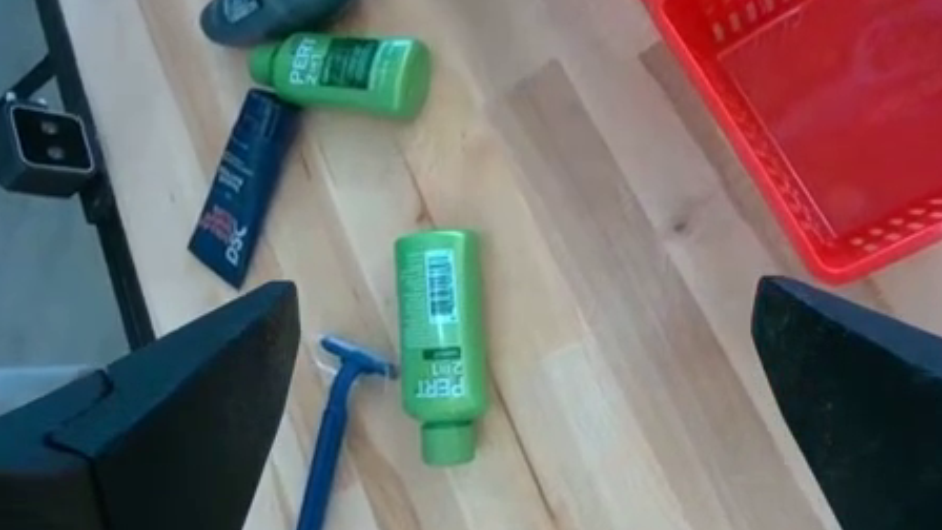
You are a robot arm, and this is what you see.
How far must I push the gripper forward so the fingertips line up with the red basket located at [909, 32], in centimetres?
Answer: The along-axis distance from the fingertips to the red basket located at [909, 32] works out to 16 cm.
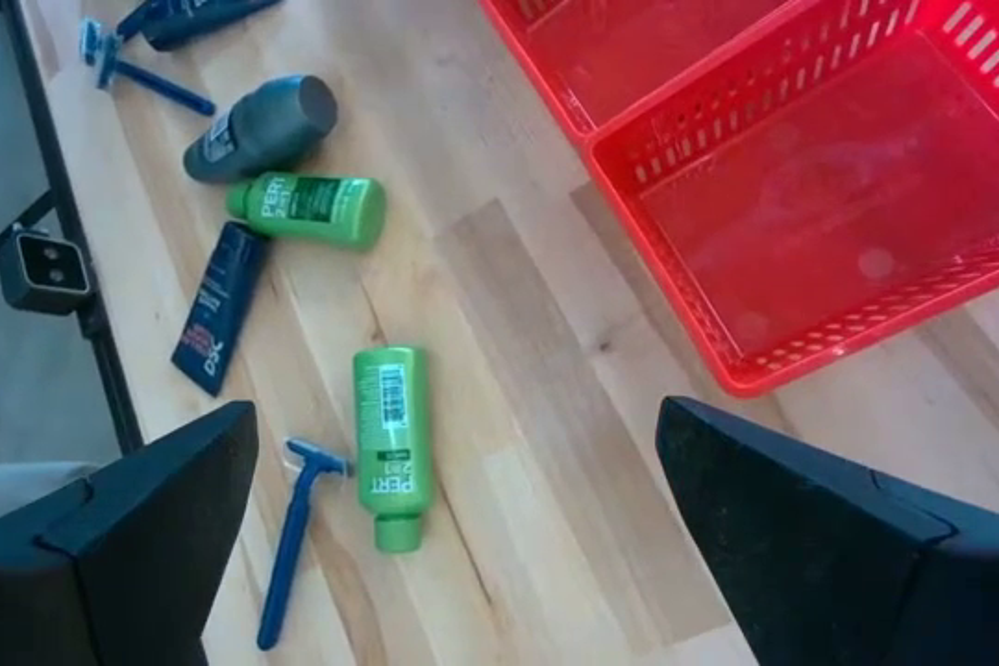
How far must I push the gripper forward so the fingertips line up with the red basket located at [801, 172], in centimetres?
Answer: The along-axis distance from the fingertips to the red basket located at [801, 172] works out to 16 cm.
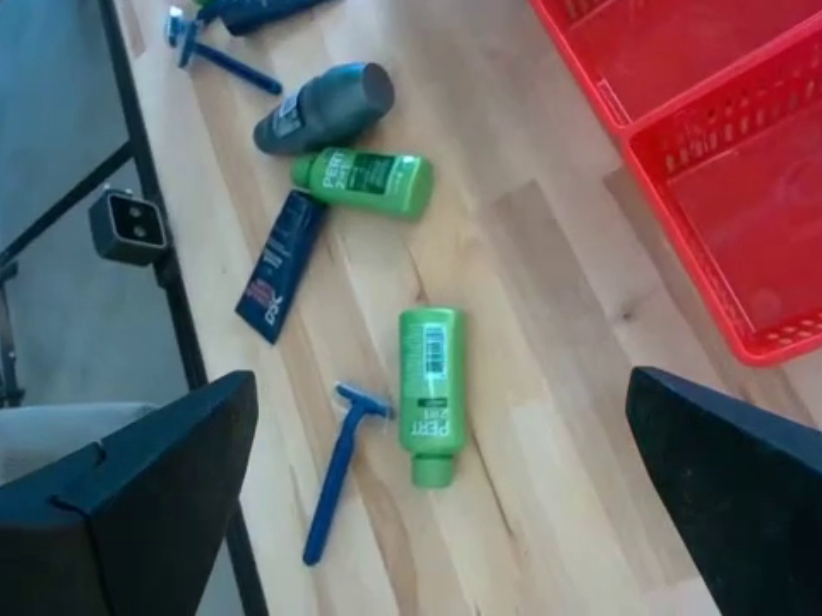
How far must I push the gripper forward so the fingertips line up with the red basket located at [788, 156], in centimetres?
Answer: The along-axis distance from the fingertips to the red basket located at [788, 156] works out to 17 cm.
